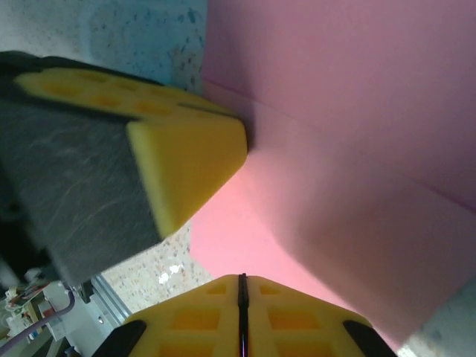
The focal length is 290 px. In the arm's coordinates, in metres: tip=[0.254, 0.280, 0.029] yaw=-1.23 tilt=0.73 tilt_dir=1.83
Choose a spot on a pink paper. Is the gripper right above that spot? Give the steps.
Pink paper: pixel (314, 217)
Going straight down, the gripper lands at: (283, 256)
Offset right in the picture ≈ 0.012 m
Offset up in the picture ≈ 0.021 m
Picture right, in the arm's axes = (cos(yaw), sin(yaw)) = (cos(-1.23), sin(-1.23)) = (0.334, -0.942)
Picture up, in the arm's axes = (-sin(yaw), cos(yaw)) = (0.942, 0.334)
Move = offset right · picture right + offset up · picture up = 0.012 · (0.334, -0.942) + 0.021 · (0.942, 0.334) = (0.024, -0.004) m
Target = tip + move = (0.254, 0.280) + (0.024, -0.004) = (0.278, 0.276) m
Distance to move = √(0.024² + (-0.004)²) = 0.024 m
Lined up (within 0.02 m)? 0.024 ≥ 0.02, so no
